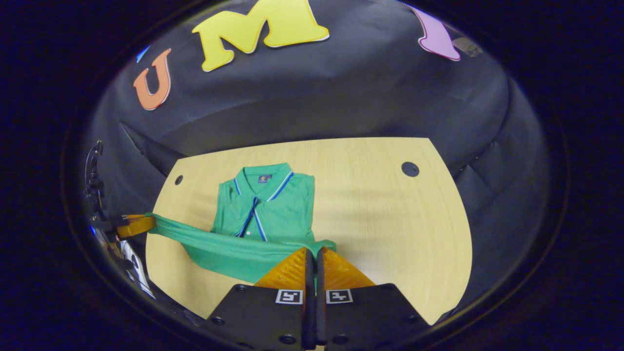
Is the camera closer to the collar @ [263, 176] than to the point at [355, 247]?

no

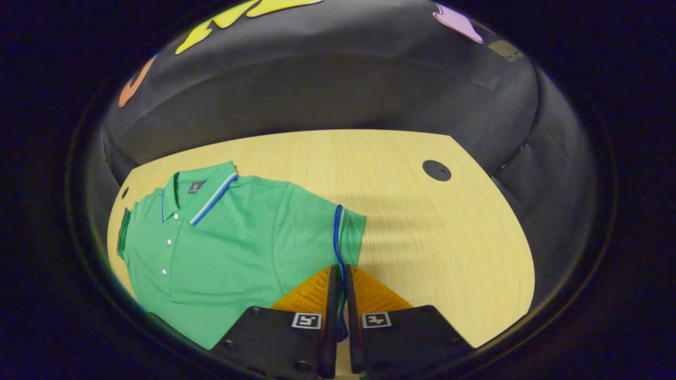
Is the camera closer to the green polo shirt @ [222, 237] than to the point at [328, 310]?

no

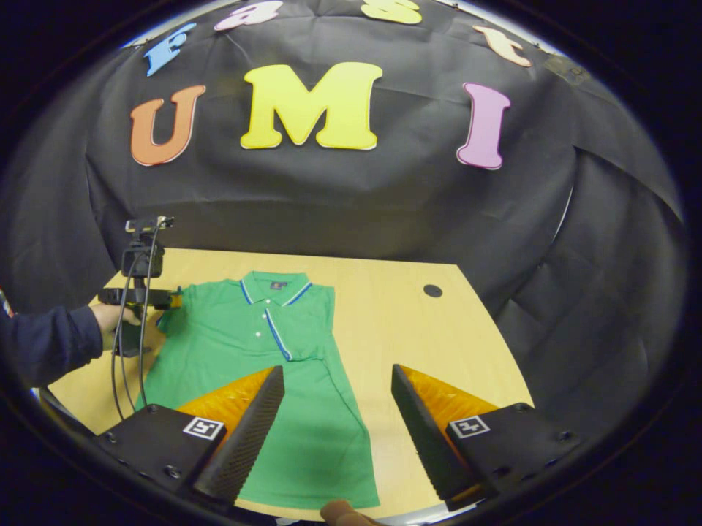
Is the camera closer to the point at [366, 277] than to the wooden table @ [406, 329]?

no

